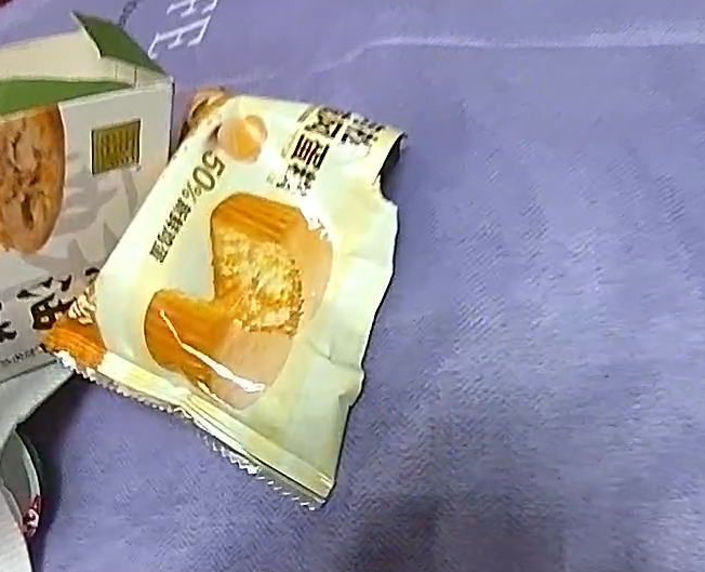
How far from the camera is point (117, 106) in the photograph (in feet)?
0.596

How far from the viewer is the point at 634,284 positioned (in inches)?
7.26

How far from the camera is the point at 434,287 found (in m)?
0.208

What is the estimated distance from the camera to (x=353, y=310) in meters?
0.203

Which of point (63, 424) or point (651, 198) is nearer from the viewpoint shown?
point (651, 198)

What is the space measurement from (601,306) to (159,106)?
0.144 metres

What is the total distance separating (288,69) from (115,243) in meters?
0.131

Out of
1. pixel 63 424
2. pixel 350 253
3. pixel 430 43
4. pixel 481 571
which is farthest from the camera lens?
pixel 430 43

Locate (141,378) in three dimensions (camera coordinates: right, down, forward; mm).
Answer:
(-66, 26, 198)

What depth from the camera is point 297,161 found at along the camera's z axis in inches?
8.28

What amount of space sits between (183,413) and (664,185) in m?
0.166

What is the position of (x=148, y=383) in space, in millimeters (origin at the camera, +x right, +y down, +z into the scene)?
(-63, 27, 197)

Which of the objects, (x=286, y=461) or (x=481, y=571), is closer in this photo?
(x=481, y=571)

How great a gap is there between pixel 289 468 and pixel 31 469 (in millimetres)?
98

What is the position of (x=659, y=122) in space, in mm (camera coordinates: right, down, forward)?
(103, -61, 213)

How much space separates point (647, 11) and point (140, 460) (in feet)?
0.863

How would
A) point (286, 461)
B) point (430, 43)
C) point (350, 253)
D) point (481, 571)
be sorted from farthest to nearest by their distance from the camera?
point (430, 43)
point (350, 253)
point (286, 461)
point (481, 571)

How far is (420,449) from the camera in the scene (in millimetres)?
182

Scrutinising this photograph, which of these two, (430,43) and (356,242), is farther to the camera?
(430,43)

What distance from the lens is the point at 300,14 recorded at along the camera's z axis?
32.0cm

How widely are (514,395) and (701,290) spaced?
64mm

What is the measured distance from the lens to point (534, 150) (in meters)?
0.223

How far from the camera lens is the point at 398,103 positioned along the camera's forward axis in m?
0.258
